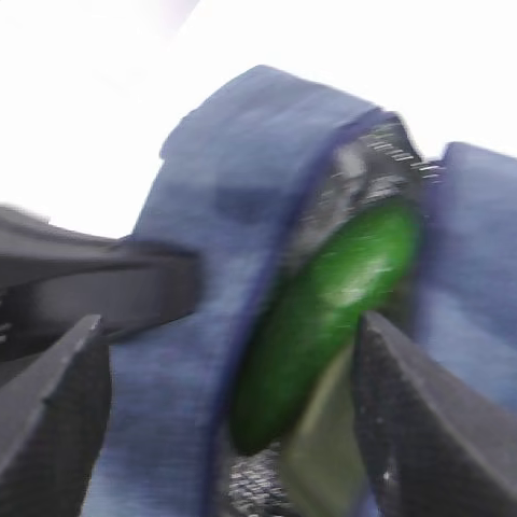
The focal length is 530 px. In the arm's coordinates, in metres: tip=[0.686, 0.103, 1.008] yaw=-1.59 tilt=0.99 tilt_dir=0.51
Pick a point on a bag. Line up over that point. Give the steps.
Bag: pixel (181, 323)
Going straight down, the gripper lands at: (311, 368)
Gap right in the image ≈ -0.038 m
Gap up in the image ≈ 0.016 m
Image right, in the arm's axes = (cos(yaw), sin(yaw)) = (cos(-1.59), sin(-1.59)) = (-0.019, -1.000)
Image up, in the arm's axes = (-sin(yaw), cos(yaw)) = (1.000, -0.019)
Move = gap right × image right + gap up × image up = -0.038 × (-0.019, -1.000) + 0.016 × (1.000, -0.019) = (0.017, 0.038) m
Goal = tip + move = (0.686, 0.103) + (0.017, 0.038) = (0.703, 0.141) m
Length of the move = √(0.017² + 0.038²) = 0.042 m
Lined up to begin with (within 0.02 m)? 0.042 ≥ 0.02, so no
